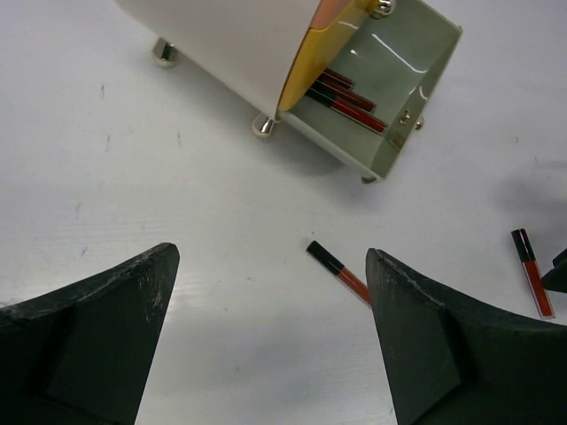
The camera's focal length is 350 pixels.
Query: What's the z-distance of the open drawer located at (416,97) from the camera (centimetres)?
Result: about 35.5 cm
Query: What's the z-distance of the surface at (197,316) from the camera (centimetres)?
Result: about 29.7 cm
Query: What's the z-distance of the surface at (70,94) from the camera (centimetres)?
Result: about 32.4 cm
Query: What's the z-distance of the surface at (319,254) from the camera (centimetres)?
Result: about 33.4 cm
Query: What's the z-distance of the surface at (69,367) from the camera (centimetres)?
Result: about 7.8 cm
Query: What's the z-distance of the surface at (247,302) from the camera (centimetres)?
Result: about 31.1 cm
